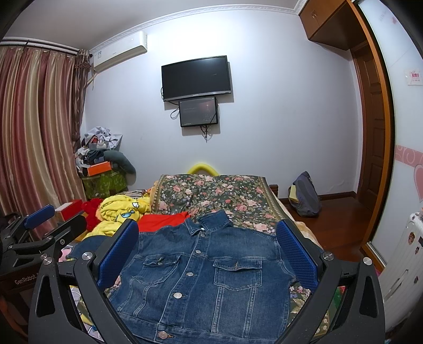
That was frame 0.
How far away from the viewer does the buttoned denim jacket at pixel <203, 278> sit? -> 0.34 m
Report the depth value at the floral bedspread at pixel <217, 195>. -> 0.91 m
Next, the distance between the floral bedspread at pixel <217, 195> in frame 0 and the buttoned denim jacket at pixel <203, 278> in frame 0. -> 0.59 m
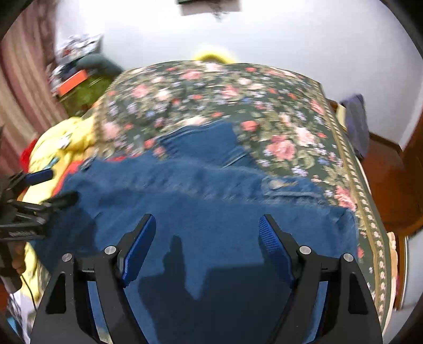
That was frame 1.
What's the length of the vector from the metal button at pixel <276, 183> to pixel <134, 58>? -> 1.57 m
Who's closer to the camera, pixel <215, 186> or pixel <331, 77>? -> Pixel <215, 186>
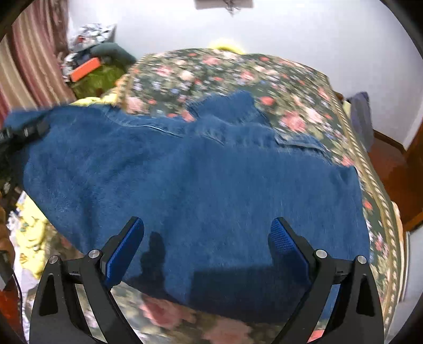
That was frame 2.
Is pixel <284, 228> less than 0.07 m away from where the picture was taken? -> No
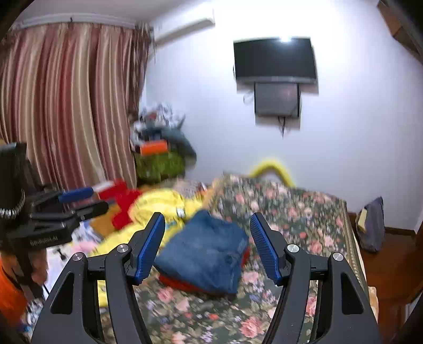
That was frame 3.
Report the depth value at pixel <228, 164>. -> 1.75 m
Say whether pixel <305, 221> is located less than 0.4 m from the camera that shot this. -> No
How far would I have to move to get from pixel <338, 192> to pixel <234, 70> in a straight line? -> 1.55 m
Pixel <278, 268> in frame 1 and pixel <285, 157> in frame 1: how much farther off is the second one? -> 0.24 m
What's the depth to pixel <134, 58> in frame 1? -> 1.09 m
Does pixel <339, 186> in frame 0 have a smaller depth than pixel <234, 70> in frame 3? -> No
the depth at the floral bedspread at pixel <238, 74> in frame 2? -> 0.44 m
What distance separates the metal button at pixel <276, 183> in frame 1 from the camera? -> 0.20 m
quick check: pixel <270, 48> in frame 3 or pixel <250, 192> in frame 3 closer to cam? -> Pixel <250, 192> in frame 3
